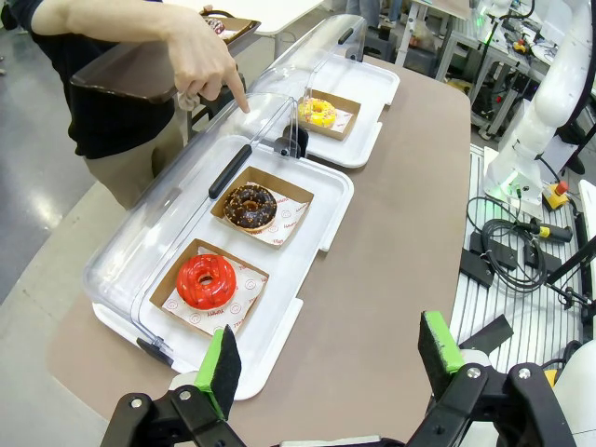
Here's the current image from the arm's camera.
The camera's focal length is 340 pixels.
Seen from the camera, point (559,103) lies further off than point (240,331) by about 0.159 m.
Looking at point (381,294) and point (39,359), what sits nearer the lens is point (381,294).
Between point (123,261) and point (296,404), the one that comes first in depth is point (123,261).
